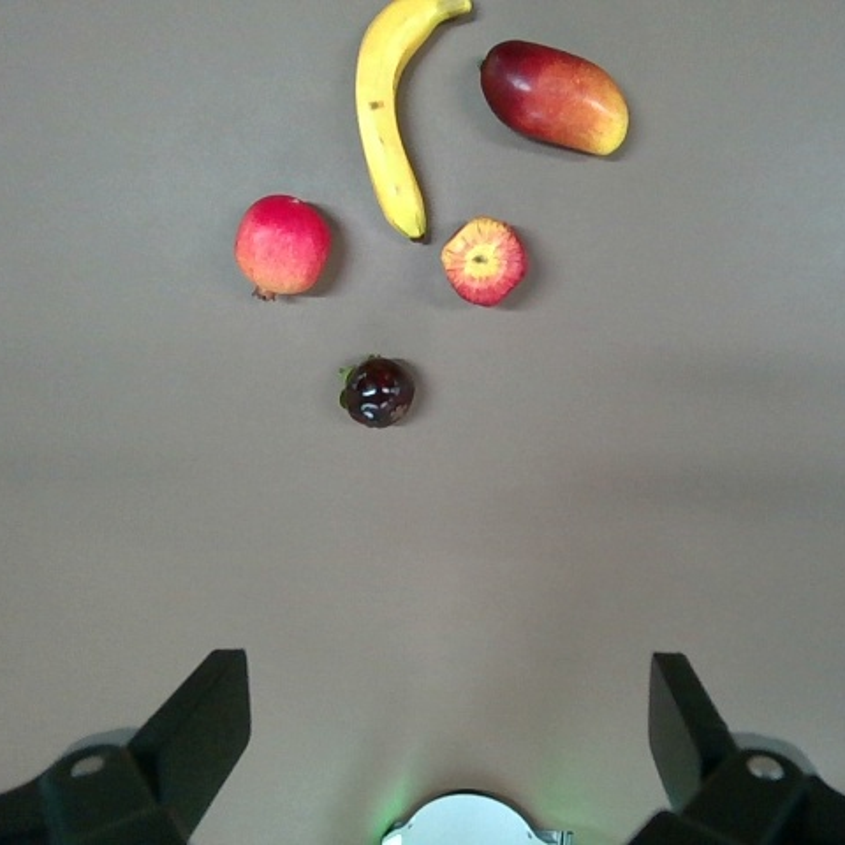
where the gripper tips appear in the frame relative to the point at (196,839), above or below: above
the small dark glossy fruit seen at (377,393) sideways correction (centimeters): left 9
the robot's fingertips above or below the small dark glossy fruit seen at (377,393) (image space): below
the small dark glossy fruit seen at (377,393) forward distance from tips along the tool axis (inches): 16
